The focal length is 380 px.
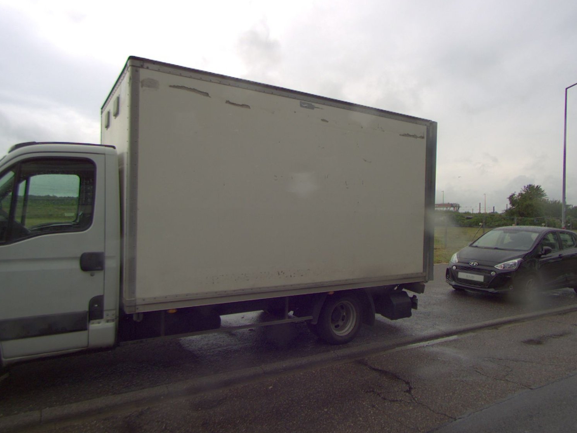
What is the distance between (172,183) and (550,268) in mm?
8354

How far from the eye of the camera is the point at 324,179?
455cm

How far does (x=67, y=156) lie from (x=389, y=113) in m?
3.77

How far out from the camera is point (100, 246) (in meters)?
3.38

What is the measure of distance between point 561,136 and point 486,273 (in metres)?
17.1

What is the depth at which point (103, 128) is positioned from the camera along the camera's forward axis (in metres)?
4.09

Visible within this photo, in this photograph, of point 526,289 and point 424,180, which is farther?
point 526,289

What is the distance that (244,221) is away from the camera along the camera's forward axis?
400 centimetres

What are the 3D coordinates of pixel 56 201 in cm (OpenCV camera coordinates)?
(-202, -12, 325)

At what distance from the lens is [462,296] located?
8.15 m

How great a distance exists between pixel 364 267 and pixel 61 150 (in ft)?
11.9

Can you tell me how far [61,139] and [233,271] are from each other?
197 centimetres

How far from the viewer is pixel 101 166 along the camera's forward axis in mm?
3445

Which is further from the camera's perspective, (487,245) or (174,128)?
(487,245)

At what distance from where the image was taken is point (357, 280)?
15.7 ft

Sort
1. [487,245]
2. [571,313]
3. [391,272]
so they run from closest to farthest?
[391,272] → [571,313] → [487,245]

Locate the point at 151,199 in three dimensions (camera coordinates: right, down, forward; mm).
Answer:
(-1273, -148, 3495)

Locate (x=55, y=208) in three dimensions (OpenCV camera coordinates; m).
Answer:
(-2.03, -0.06, 3.26)

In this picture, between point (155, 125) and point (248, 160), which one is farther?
point (248, 160)

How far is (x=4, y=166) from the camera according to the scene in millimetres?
3017

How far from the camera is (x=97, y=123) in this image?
4851 millimetres

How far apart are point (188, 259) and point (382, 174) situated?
109 inches

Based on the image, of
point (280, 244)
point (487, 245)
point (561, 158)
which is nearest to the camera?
point (280, 244)
